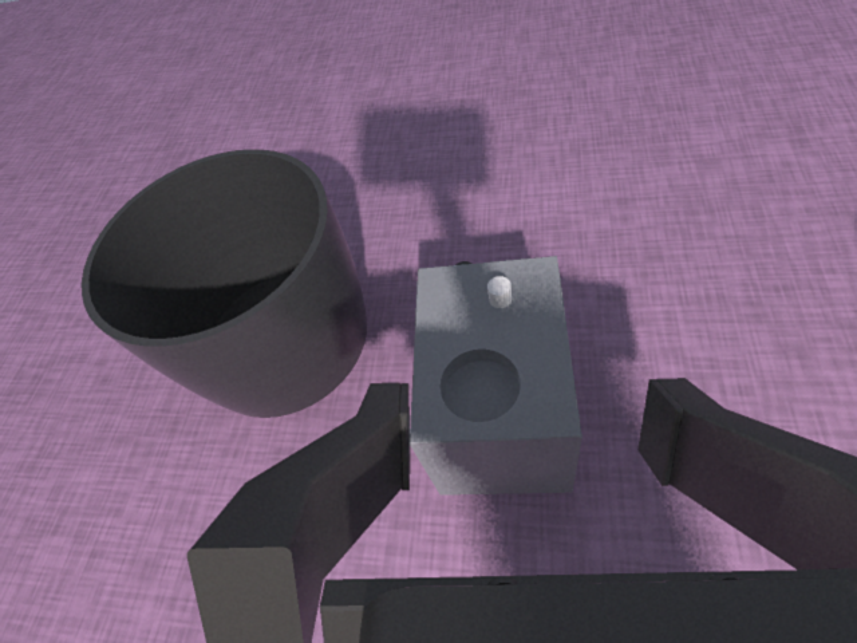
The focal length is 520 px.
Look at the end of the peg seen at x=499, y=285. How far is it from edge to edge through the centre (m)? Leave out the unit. 0.009
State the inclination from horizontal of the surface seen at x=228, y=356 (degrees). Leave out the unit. 89
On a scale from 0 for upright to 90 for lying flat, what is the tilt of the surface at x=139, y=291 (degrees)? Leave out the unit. 2
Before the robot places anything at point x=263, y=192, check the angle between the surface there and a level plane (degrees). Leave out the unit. 88
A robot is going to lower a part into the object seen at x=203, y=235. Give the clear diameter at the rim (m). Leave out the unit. 0.112
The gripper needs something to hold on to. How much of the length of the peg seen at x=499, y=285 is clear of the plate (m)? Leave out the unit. 0.009
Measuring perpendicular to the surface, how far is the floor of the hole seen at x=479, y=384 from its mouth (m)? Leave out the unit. 0.010
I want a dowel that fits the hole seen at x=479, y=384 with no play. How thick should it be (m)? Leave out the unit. 0.031
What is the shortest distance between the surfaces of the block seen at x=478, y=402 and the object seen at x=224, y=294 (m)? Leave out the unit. 0.039
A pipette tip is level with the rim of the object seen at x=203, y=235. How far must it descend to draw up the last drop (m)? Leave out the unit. 0.089
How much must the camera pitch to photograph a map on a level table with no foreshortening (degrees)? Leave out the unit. 35
